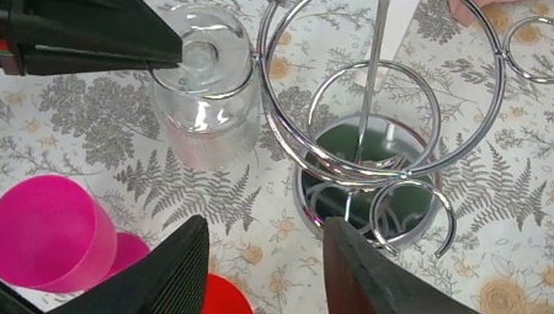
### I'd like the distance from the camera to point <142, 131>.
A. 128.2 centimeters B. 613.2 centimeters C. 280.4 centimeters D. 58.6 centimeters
D.

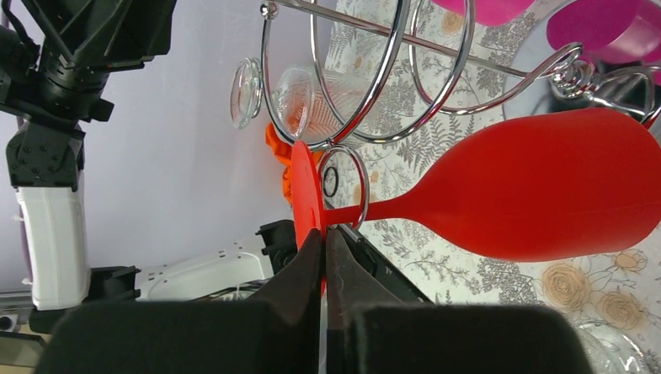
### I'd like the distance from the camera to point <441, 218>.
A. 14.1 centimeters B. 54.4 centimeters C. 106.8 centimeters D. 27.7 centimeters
A.

